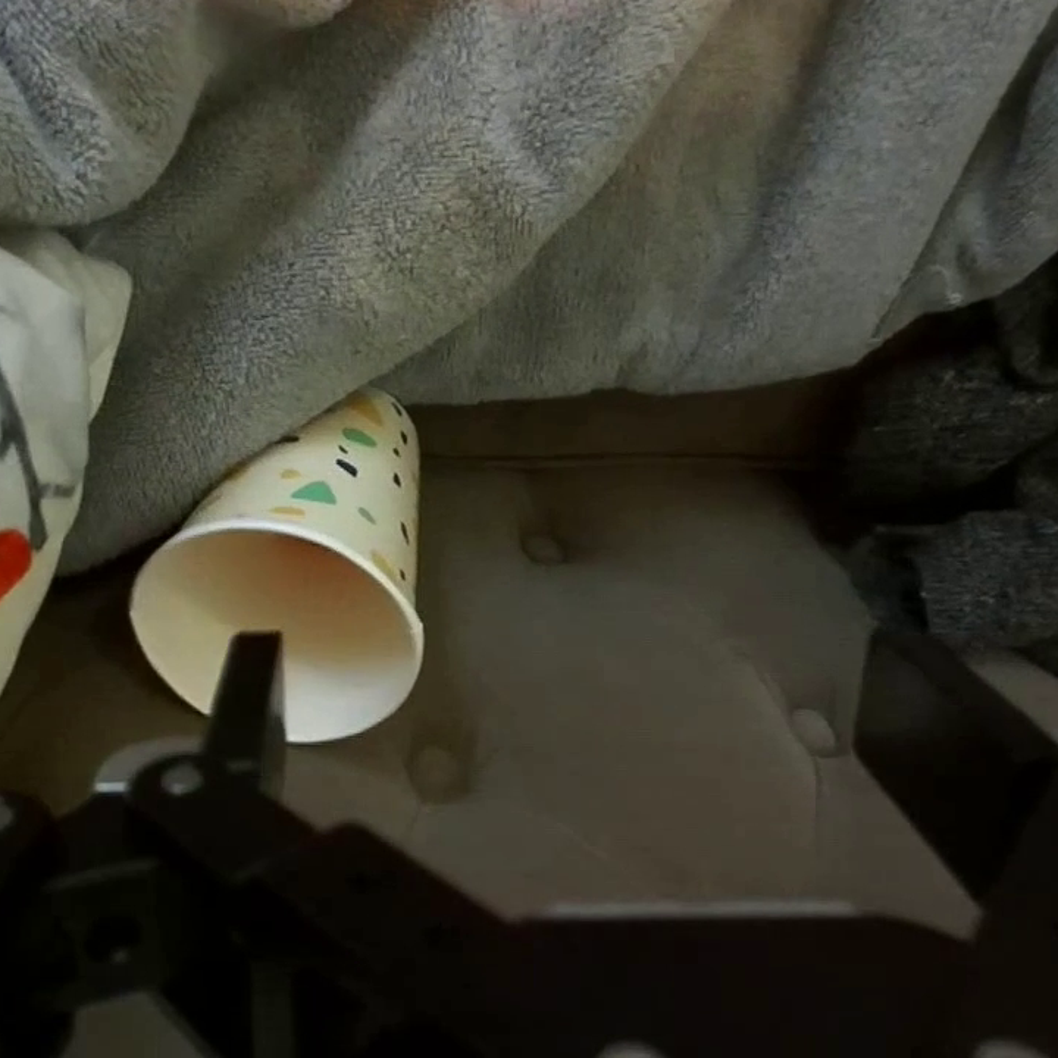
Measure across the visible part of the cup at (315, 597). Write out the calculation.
True size ≈ 8.7 cm
Endpoints: (235, 470), (389, 714)
Apparent size = √((389 − 235)² + (714 − 470)²) = 289 px
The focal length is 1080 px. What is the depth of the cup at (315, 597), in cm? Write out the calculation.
Distance = focal length × true size ÷ apparent size = 1080 × 8.7 ÷ 289 = 32.5 cm
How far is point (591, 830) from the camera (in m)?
0.348
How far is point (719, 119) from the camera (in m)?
0.352
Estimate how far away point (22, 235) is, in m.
0.249
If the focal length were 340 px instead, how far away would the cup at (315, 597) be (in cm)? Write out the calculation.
Distance = focal length × true size ÷ apparent size = 340 × 8.7 ÷ 289 = 10.2 cm
